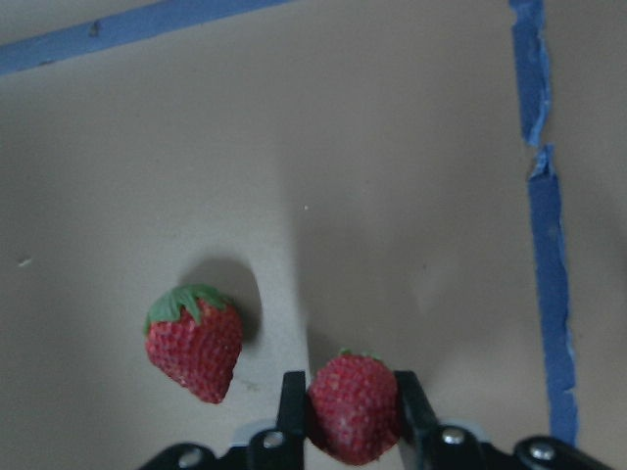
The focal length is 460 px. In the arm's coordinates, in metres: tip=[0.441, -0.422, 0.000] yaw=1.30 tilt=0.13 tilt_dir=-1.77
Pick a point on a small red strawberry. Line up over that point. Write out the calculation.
Small red strawberry: pixel (192, 330)
Where the gripper would land: (349, 400)
Error right in the image ≈ -0.048 m
Error up in the image ≈ 0.031 m
Image right, in the arm's axes = (cos(yaw), sin(yaw)) = (cos(1.30), sin(1.30)) = (0.267, 0.964)
Image up, in the arm's axes = (-sin(yaw), cos(yaw)) = (-0.964, 0.267)
Move = error right × image right + error up × image up = -0.048 × (0.267, 0.964) + 0.031 × (-0.964, 0.267) = (-0.043, -0.038) m
Target = tip + move = (0.441, -0.422) + (-0.043, -0.038) = (0.398, -0.460) m
Length of the move = √((-0.043)² + (-0.038)²) = 0.057 m
Lined up before moving (within 0.02 m)? 0.057 ≥ 0.02, so no
